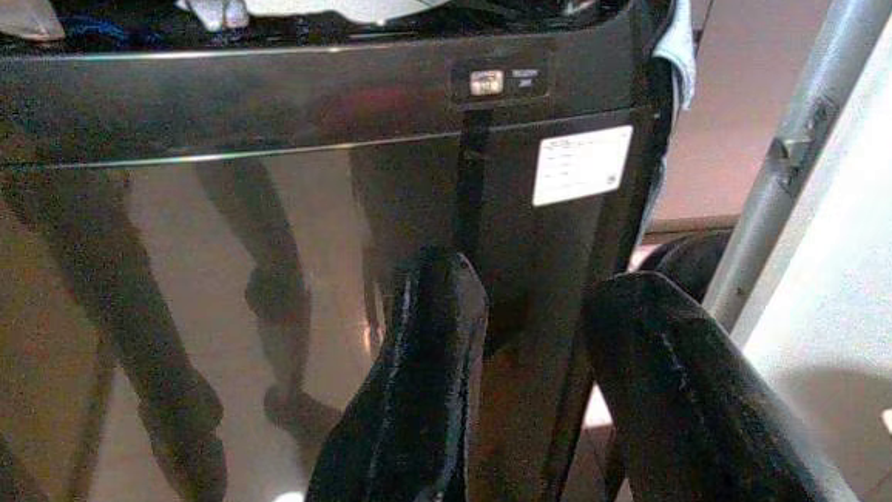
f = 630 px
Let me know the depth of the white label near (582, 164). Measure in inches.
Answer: Depth: 14.6 inches.
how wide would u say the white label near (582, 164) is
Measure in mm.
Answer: 57 millimeters wide.
